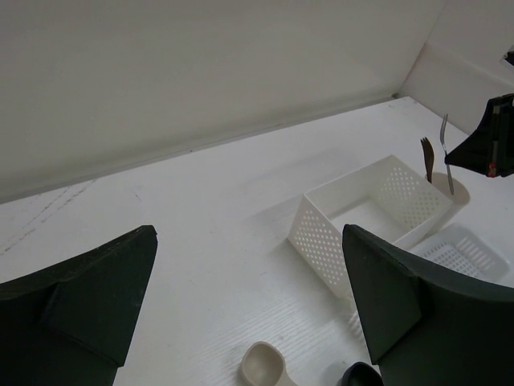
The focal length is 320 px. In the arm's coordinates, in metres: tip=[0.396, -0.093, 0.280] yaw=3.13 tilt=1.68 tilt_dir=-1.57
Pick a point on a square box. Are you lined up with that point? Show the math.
Square box: at (354, 213)
Spot straight below the gripper: below the image
Gap right in the image ≈ 0.209 m
Gap up in the image ≈ 0.268 m
Image right, in the arm's axes = (cos(yaw), sin(yaw)) = (cos(3.13), sin(3.13)) = (-1.000, 0.012)
Image up, in the arm's axes = (-sin(yaw), cos(yaw)) = (-0.012, -1.000)
Move = gap right × image right + gap up × image up = 0.209 × (-1.000, 0.012) + 0.268 × (-0.012, -1.000) = (-0.212, -0.265) m
Goal = tip + move = (0.396, -0.093) + (-0.212, -0.265) = (0.184, -0.358) m
Length of the move = √((-0.212)² + (-0.265)²) = 0.339 m
Lined up (within 0.02 m)? 0.339 ≥ 0.02, so no
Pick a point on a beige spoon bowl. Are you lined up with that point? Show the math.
Beige spoon bowl: at (265, 368)
Spot straight below the gripper: below the image
Gap right in the image ≈ 0.051 m
Gap up in the image ≈ 0.019 m
Image right, in the arm's axes = (cos(yaw), sin(yaw)) = (cos(3.13), sin(3.13)) = (-1.000, 0.012)
Image up, in the arm's axes = (-sin(yaw), cos(yaw)) = (-0.012, -1.000)
Move = gap right × image right + gap up × image up = 0.051 × (-1.000, 0.012) + 0.019 × (-0.012, -1.000) = (-0.051, -0.018) m
Goal = tip + move = (0.396, -0.093) + (-0.051, -0.018) = (0.345, -0.111) m
Length of the move = √((-0.051)² + (-0.018)²) = 0.054 m
Lined up (within 0.02 m)? 0.054 ≥ 0.02, so no
